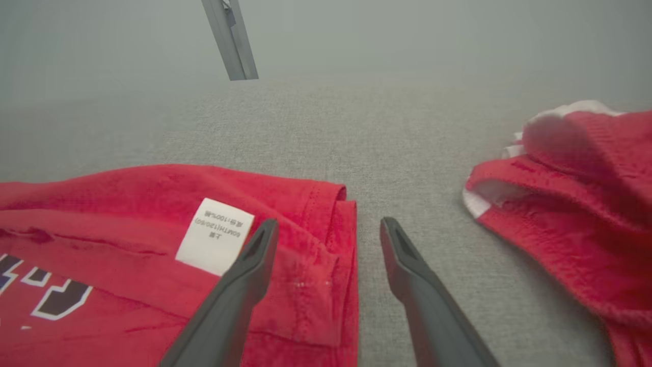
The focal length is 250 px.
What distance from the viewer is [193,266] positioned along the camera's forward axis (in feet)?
0.378

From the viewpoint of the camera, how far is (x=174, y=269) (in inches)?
4.72

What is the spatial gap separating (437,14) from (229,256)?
1.940ft

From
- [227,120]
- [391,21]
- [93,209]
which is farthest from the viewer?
[391,21]

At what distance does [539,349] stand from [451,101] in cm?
21.2

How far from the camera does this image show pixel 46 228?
0.450ft

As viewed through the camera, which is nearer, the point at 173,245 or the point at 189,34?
the point at 173,245

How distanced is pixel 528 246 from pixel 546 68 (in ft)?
2.066

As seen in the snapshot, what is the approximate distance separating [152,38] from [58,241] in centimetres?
61.0

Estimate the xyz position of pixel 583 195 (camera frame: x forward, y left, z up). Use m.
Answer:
(0.108, -0.116, 0.004)

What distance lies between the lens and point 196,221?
11.5 centimetres

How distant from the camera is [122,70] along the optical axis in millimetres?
606

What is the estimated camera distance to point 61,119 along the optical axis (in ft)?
0.922

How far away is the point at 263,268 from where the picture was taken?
83mm

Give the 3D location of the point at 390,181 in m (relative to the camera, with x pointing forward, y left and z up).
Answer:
(0.166, -0.043, 0.015)

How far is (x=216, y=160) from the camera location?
0.191 m

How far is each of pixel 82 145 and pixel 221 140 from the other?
0.142m

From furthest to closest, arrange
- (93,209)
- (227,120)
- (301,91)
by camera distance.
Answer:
1. (301,91)
2. (227,120)
3. (93,209)

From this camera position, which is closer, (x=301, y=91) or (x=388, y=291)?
(x=388, y=291)

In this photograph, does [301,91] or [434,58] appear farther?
[434,58]

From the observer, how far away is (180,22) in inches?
20.47

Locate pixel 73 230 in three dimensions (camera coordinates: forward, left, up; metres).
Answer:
(0.136, 0.141, -0.015)

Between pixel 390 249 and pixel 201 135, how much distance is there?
201 mm
